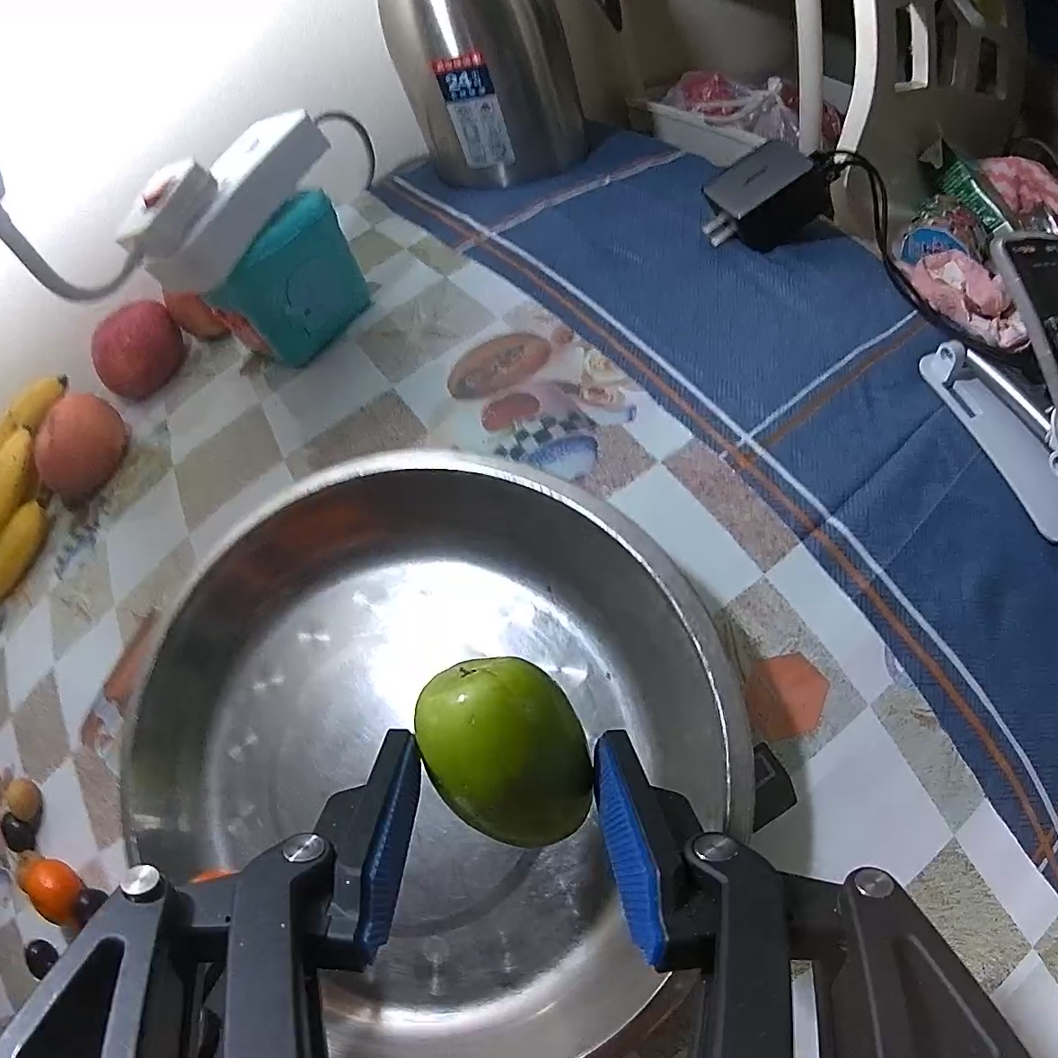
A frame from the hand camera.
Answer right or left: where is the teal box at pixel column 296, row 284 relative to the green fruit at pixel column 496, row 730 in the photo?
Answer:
left
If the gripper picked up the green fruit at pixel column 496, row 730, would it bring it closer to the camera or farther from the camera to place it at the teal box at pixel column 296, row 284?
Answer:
farther
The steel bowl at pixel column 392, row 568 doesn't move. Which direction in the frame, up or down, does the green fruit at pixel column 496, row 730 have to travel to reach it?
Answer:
up
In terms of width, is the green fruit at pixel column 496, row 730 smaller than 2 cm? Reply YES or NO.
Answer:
NO
